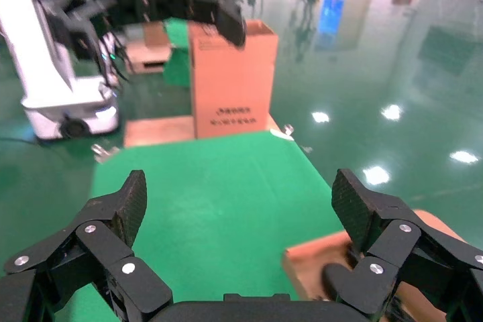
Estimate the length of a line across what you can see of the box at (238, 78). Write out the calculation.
Actual size ~ 40.3 cm
Edges: (191, 80), (273, 77)
Size in the image = sqrt((273 - 191)**2 + (80 - 77)**2) = 82 px
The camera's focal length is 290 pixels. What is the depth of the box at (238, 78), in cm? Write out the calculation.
Depth = focal length * actual size / size in the image = 290 * 40.3 / 82 = 142.5 cm
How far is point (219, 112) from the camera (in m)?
1.527
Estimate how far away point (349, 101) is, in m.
2.323
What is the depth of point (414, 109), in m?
2.252
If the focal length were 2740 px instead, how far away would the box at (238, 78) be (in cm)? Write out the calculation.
Depth = focal length * actual size / size in the image = 2740 * 40.3 / 82 = 1346.6 cm
